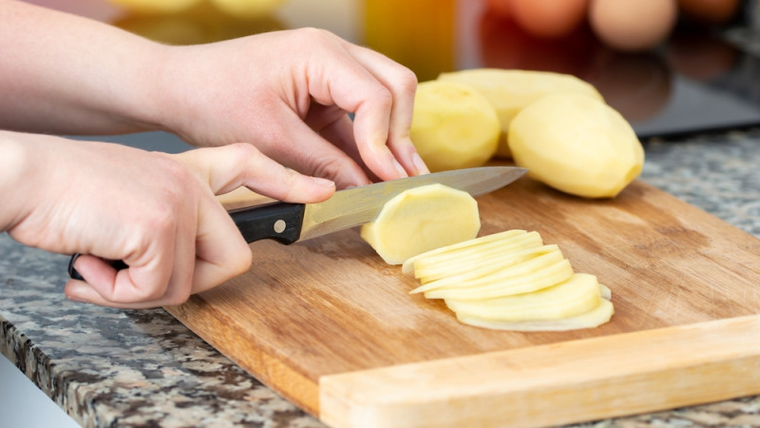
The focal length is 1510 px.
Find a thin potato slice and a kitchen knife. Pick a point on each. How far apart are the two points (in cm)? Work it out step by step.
Thin potato slice: pixel (550, 325), depth: about 62.2 cm
Kitchen knife: pixel (346, 208), depth: about 67.8 cm
Gap across the image: about 9.8 cm
Depth gap = 67.8 - 62.2 = 5.6 cm
Straight-line distance = sqrt(gap across the image^2 + depth gap^2) = sqrt(9.8^2 + 5.6^2) = 11.3 cm
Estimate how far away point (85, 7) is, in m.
0.869
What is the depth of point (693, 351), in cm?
60.2
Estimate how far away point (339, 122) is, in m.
0.762
